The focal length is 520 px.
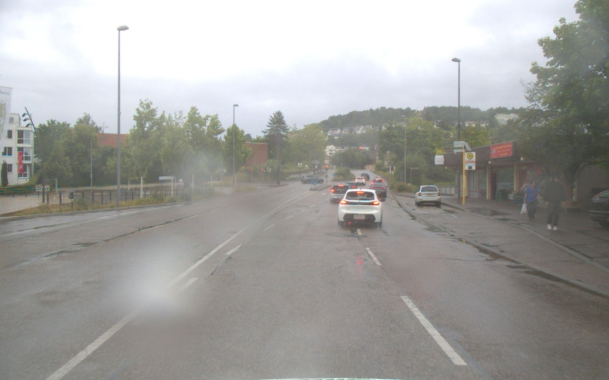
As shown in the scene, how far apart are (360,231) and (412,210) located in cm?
1408

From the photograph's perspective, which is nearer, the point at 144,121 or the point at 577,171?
the point at 577,171

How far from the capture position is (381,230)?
18.2 meters

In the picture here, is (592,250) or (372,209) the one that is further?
(372,209)

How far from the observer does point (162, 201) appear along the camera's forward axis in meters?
34.7

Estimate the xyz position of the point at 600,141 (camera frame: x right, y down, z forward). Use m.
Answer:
(14.65, -2.31, 25.45)

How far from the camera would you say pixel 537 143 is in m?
28.4

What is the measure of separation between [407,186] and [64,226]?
169 ft

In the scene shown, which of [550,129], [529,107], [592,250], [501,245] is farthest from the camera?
[529,107]

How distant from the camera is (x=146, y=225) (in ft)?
63.5

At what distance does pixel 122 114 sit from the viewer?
29.9 m

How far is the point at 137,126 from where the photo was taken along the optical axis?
33820mm

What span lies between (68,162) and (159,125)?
49.6 m

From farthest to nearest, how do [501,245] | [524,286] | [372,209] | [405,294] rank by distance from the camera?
[372,209], [501,245], [524,286], [405,294]

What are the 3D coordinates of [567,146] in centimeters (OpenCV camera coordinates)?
(1323, -212, 2592)

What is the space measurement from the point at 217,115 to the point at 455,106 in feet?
74.8

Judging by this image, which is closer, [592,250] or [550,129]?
[592,250]

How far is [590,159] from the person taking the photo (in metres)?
27.3

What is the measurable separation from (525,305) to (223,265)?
5294 millimetres

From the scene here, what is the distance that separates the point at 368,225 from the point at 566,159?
1296 centimetres

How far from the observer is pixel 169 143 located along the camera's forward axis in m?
38.9

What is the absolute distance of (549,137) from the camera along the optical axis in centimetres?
2756

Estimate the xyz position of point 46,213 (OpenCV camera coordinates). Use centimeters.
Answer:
(-1154, 101, 2328)
